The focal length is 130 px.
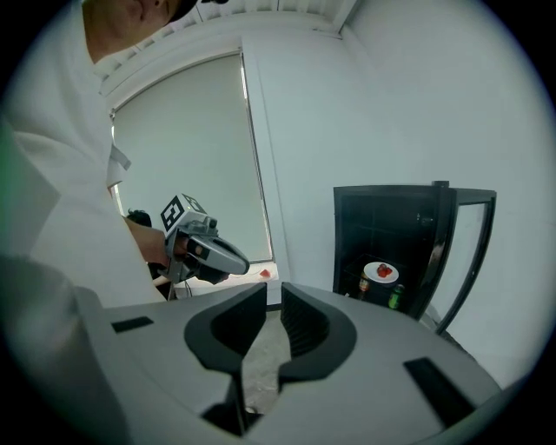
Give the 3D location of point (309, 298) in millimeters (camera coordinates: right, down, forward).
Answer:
(21, 51, 79)

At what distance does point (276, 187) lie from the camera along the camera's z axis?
852mm

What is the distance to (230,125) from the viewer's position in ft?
2.731

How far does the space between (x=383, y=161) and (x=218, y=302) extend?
124.2 centimetres

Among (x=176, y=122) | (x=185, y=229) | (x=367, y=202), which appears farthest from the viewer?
(x=176, y=122)

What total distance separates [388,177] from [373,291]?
0.851 metres

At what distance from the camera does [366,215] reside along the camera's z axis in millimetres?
517

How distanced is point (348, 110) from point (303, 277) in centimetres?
136.8

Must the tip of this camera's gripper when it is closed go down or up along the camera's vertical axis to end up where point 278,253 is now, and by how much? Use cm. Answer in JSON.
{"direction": "down", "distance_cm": 18.8}

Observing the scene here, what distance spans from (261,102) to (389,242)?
1132mm

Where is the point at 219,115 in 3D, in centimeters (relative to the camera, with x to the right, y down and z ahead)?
(-45.5, -82.6, 80.9)

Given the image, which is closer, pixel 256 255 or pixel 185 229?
pixel 185 229

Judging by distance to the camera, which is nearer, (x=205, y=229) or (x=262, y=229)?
(x=205, y=229)

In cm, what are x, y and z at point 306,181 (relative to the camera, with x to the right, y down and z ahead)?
(19.1, -26.8, 84.9)

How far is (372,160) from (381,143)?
17.3 centimetres

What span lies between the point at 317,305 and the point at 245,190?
0.967 m

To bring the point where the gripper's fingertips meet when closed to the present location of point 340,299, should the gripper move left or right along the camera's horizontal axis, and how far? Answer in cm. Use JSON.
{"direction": "right", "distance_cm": 4.8}

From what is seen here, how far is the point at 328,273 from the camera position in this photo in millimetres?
1053

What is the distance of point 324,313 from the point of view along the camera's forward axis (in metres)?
0.062

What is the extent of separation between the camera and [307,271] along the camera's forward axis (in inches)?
40.45

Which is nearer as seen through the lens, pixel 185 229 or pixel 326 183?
pixel 185 229

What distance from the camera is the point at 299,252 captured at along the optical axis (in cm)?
97.4

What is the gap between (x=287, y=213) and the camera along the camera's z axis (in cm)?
89.6

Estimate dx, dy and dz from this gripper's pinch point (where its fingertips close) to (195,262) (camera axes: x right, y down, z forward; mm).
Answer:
(-133, 18, 89)

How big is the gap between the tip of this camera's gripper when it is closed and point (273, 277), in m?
1.023

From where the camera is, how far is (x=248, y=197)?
97.1 centimetres

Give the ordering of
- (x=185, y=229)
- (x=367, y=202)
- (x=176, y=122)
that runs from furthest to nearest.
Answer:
(x=176, y=122)
(x=367, y=202)
(x=185, y=229)
